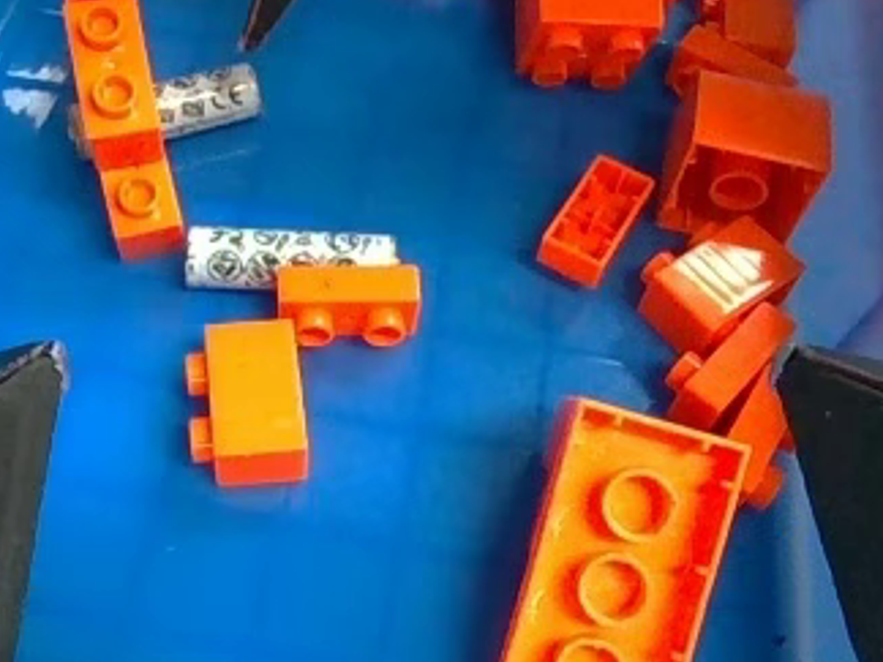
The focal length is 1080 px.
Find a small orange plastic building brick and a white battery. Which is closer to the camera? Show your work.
Small orange plastic building brick: pixel (641, 499), depth ≈ 18.5 cm
White battery: pixel (222, 257), depth ≈ 22.8 cm
Depths: 18.5 < 22.8
Closer to the camera: small orange plastic building brick
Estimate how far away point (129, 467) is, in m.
0.212
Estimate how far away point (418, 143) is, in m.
0.261
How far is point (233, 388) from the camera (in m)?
0.208
